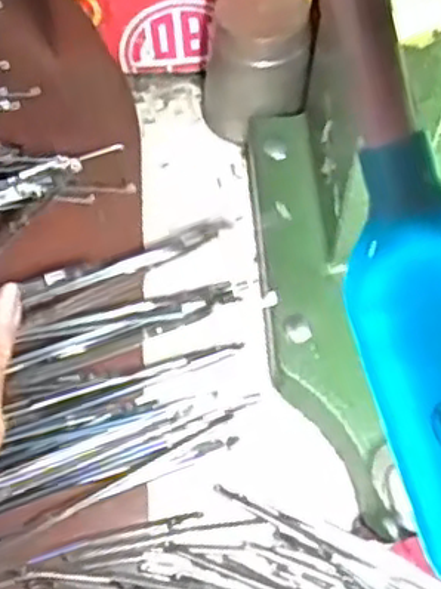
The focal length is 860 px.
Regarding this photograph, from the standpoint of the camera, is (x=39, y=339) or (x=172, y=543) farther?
(x=39, y=339)

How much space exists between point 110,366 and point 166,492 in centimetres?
6.0

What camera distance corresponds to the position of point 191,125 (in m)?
0.471

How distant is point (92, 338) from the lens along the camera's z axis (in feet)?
1.245

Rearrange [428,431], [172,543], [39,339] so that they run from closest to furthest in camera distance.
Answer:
[428,431]
[172,543]
[39,339]

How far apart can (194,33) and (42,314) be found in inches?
7.26

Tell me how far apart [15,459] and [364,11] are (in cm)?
26.9

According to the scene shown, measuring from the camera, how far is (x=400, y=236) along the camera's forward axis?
0.433 ft

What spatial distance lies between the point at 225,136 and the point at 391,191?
344 millimetres

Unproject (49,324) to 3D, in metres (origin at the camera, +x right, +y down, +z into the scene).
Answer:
(-0.076, 0.014, 0.379)

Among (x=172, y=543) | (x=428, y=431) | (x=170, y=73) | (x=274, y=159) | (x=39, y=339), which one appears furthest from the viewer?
(x=170, y=73)

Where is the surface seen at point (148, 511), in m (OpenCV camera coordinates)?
(-0.029, 0.088, 0.343)

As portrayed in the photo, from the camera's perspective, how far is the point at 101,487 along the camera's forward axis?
34.6cm

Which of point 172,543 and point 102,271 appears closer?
point 172,543

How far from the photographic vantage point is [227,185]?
0.445 meters

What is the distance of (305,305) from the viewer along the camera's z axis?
0.375 metres

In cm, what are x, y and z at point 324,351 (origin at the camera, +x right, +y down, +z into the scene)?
(4.3, 2.4, 36.3)

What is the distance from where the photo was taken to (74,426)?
1.167 ft

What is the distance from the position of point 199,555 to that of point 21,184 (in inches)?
7.83

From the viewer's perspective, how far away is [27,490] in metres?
0.342

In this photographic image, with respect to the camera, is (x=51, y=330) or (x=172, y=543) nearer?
(x=172, y=543)

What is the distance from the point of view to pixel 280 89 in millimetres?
444

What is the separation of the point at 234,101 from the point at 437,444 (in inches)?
13.20
